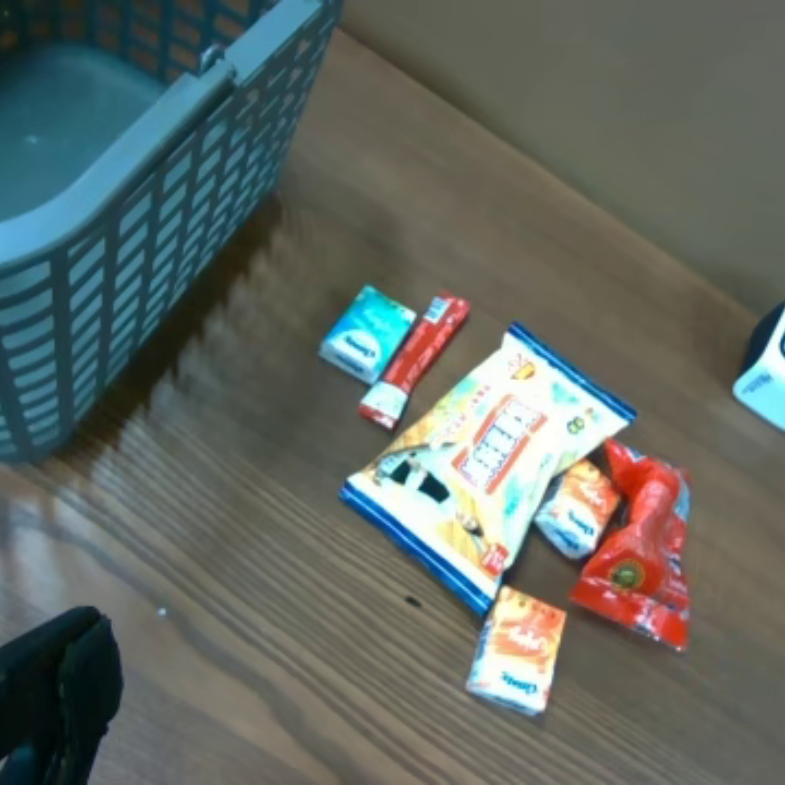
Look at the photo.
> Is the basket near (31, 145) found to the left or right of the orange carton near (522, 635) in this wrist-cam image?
left
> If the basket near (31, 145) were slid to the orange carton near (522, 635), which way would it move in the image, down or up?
down
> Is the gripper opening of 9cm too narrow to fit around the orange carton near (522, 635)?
nope
